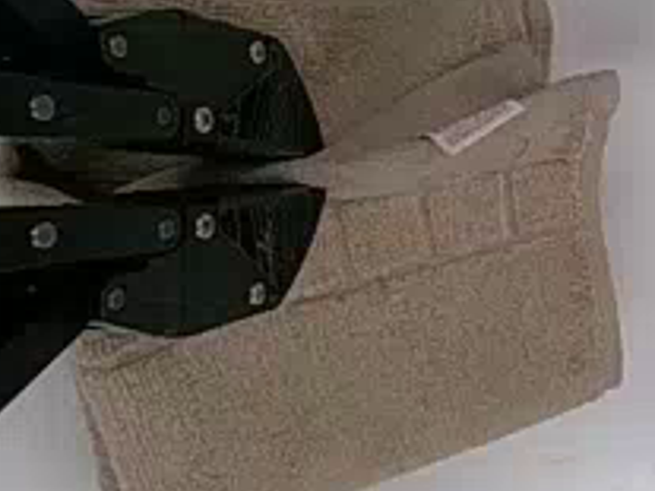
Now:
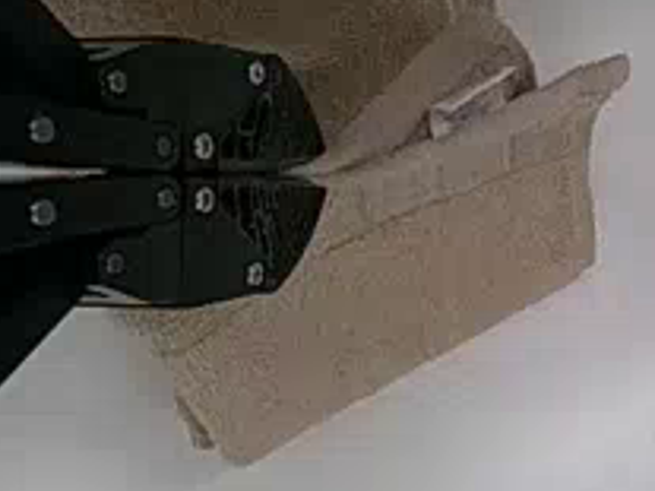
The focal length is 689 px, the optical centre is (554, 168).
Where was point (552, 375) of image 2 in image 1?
out of view
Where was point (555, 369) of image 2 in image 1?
out of view
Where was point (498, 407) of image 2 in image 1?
out of view
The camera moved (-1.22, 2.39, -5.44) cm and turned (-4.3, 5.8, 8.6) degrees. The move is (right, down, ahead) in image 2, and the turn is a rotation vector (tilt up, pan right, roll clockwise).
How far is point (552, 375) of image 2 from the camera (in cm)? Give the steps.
Match in image 1: out of view, so can't triangulate
Estimated depth ≈ 38.8 cm
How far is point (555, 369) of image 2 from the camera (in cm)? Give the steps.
Match in image 1: out of view, so can't triangulate
Estimated depth ≈ 38.9 cm
